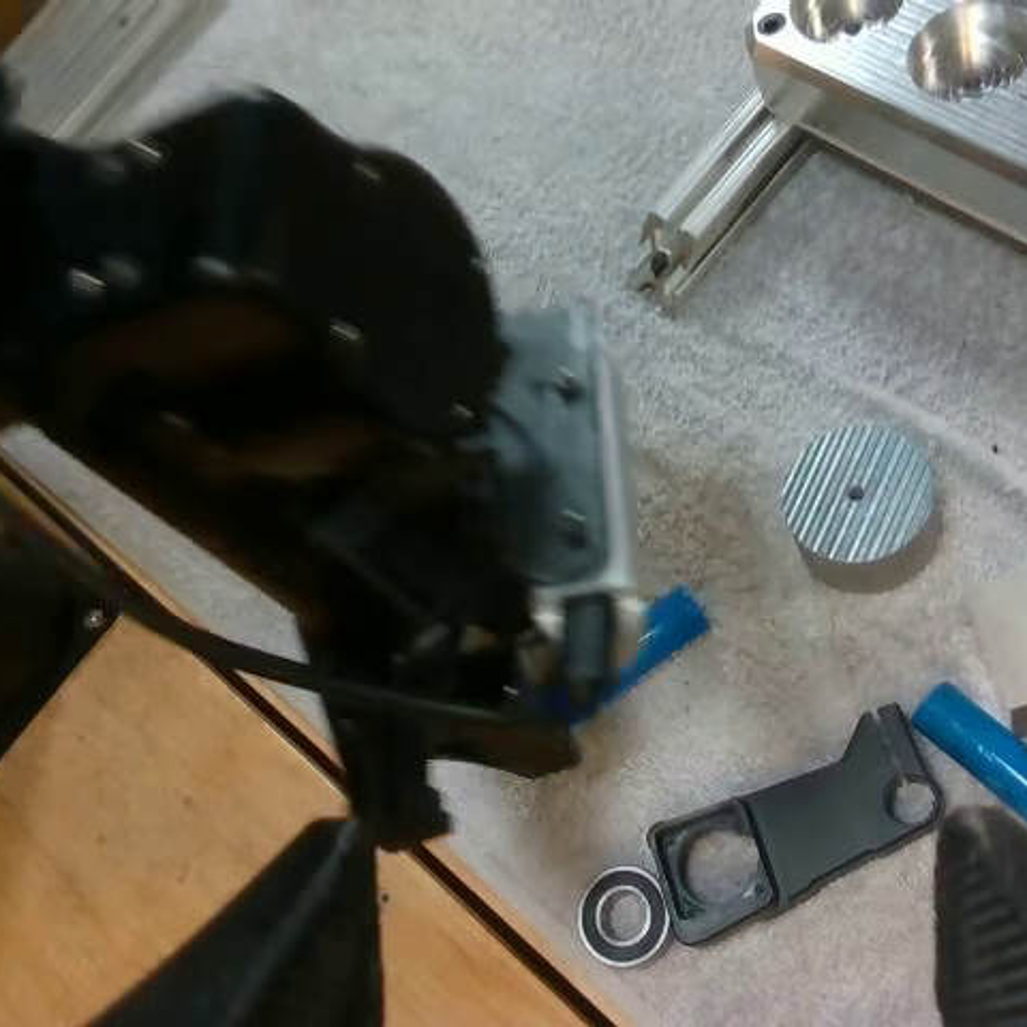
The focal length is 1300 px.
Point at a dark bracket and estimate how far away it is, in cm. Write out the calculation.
Position in the image: (822, 822)
Opposite edges: (665, 896), (920, 760)
Span in the image = √((920 − 665)² + (896 − 760)²) = 289 px
True span ≈ 9.1 cm
Depth = focal length × true span / span in the image = 1300 × 9.1 / 289 = 40.9 cm
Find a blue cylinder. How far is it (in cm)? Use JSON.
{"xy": [1013, 771], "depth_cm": 39.2}
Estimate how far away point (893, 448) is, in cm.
42.8
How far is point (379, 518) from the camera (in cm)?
29.9
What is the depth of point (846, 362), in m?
0.475
